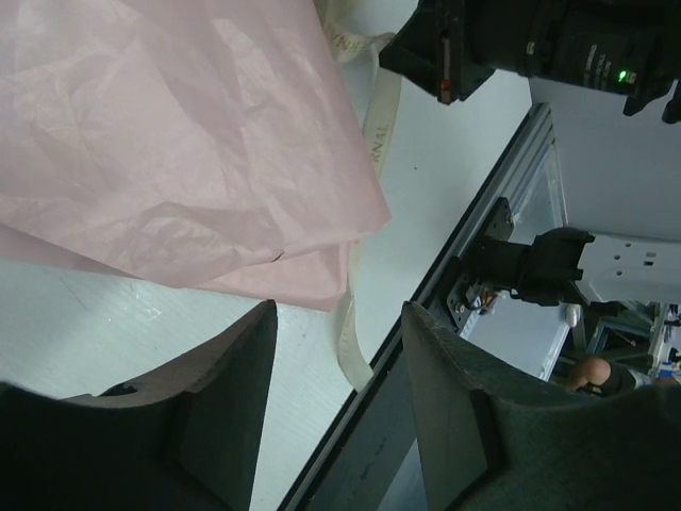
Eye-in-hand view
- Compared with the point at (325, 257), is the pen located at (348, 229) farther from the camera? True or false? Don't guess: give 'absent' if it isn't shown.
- absent
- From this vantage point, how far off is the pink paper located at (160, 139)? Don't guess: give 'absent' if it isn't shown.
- 8.4 inches.
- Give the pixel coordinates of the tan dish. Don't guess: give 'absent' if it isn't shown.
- absent
